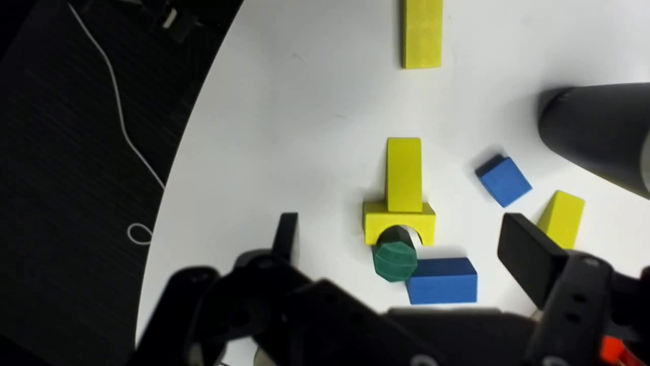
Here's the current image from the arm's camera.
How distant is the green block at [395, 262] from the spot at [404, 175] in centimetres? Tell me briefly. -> approx 7.7 cm
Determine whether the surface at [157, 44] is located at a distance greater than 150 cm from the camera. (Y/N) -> N
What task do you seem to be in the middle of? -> Arranging or stacking toy blocks
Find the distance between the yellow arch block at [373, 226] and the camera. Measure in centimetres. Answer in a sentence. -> That's 33.1 cm.
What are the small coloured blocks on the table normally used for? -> Building and play
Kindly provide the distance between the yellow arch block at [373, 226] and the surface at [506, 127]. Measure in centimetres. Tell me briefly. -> Looks like 14.7 cm.
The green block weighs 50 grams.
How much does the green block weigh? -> The green block weighs 50 grams.
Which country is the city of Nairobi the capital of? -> Nairobi is the capital of Kenya.
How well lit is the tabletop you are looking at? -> Brightly lit, with soft shadows
